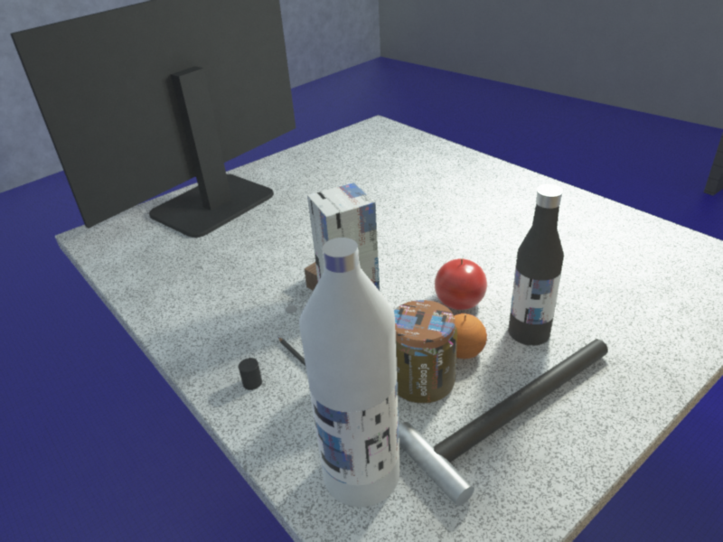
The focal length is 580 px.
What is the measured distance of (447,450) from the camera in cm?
65.9

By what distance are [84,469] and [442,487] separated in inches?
46.18

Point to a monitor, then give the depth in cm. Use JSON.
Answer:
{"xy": [162, 104], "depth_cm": 104.1}

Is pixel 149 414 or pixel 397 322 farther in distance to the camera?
pixel 149 414

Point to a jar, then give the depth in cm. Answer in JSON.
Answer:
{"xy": [425, 350], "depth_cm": 69.2}

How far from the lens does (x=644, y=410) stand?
71.8cm

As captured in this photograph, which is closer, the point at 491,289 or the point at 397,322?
the point at 397,322

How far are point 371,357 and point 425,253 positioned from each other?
1.757ft

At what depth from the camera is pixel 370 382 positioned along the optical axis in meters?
0.53

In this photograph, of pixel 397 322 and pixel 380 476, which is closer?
pixel 380 476

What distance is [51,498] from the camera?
55.09 inches

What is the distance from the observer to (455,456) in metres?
0.66

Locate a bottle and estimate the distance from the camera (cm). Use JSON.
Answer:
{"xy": [538, 272], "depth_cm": 74.9}

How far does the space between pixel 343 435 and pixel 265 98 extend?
864 millimetres

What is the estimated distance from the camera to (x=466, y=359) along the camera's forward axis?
2.646 ft

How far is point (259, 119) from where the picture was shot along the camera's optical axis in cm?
123.4

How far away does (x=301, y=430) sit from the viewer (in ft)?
2.38

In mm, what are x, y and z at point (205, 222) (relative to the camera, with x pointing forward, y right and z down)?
(1138, -305, -95)

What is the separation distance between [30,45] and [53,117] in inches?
4.22

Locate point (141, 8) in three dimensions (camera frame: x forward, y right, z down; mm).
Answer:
(954, -361, -431)

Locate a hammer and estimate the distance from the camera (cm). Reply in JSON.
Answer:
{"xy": [489, 424], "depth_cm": 68.6}
